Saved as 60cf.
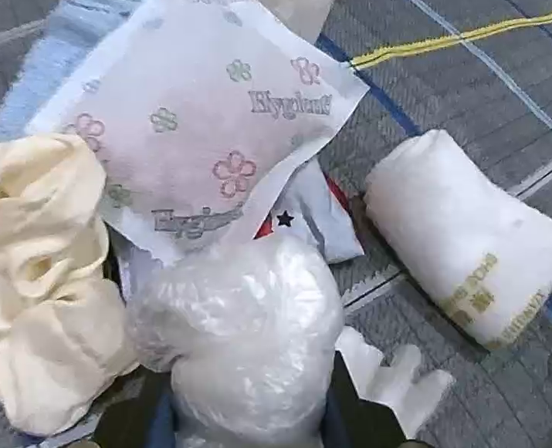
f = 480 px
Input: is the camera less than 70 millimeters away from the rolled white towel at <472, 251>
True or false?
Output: false
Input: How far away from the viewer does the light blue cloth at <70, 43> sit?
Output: In this image, the depth of the light blue cloth at <70, 43> is roughly 161 millimeters.
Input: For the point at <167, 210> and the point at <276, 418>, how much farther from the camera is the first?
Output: The depth gap between the point at <276, 418> and the farther point at <167, 210> is 50 millimeters.
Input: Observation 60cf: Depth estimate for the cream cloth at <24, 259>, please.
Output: The cream cloth at <24, 259> appears at a camera distance of 117 millimeters.
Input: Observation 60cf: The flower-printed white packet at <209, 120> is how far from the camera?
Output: In camera coordinates, the flower-printed white packet at <209, 120> has a depth of 147 millimeters.
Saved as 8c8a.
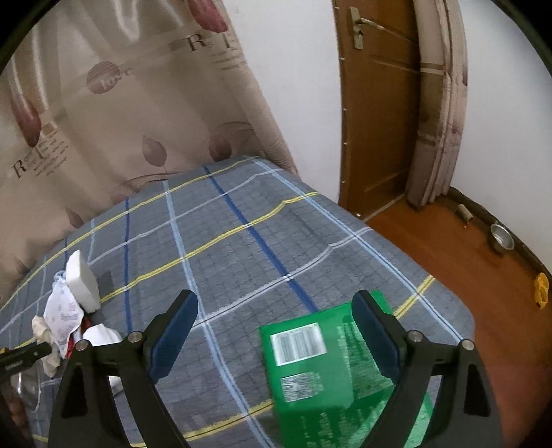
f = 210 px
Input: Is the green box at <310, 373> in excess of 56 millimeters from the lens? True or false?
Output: true
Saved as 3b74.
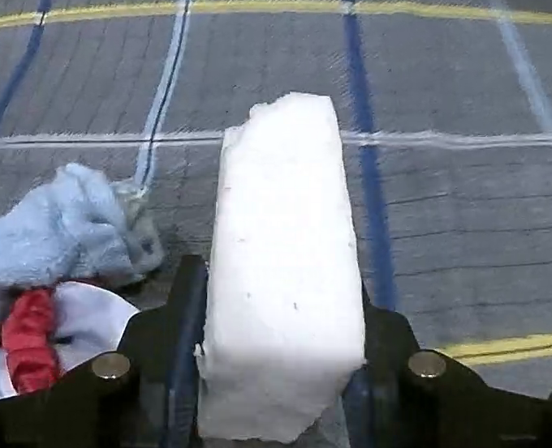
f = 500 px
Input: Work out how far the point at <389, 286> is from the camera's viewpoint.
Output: Looking through the camera, the point at <389, 286> is about 187 millimeters away.
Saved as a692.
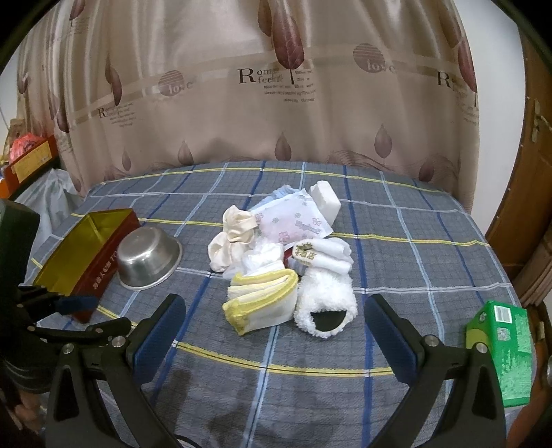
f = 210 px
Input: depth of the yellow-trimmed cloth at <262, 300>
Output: The range from the camera to the yellow-trimmed cloth at <262, 300> is 174 millimeters.
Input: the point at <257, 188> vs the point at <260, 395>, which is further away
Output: Seen from the camera, of the point at <257, 188> and the point at <260, 395> the further one is the point at <257, 188>.
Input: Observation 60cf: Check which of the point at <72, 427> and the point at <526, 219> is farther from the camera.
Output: Seen from the camera, of the point at <72, 427> and the point at <526, 219> the further one is the point at <526, 219>.
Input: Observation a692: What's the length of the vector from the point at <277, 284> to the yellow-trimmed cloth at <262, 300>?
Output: The distance from the point at <277, 284> to the yellow-trimmed cloth at <262, 300> is 22 millimeters.
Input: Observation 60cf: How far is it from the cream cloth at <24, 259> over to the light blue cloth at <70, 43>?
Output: The straight-line distance between the cream cloth at <24, 259> and the light blue cloth at <70, 43> is 92 millimeters.
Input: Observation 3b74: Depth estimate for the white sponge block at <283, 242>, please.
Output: The estimated depth of the white sponge block at <283, 242> from the camera is 99 millimeters.
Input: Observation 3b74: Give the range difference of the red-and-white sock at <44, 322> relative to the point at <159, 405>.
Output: Seen from the camera, the red-and-white sock at <44, 322> lies further off than the point at <159, 405> by about 77 millimeters.
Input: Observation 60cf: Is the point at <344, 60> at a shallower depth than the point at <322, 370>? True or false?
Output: false
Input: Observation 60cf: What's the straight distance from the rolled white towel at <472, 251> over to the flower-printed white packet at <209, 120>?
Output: The 3D distance between the rolled white towel at <472, 251> and the flower-printed white packet at <209, 120> comes to 102 millimeters.
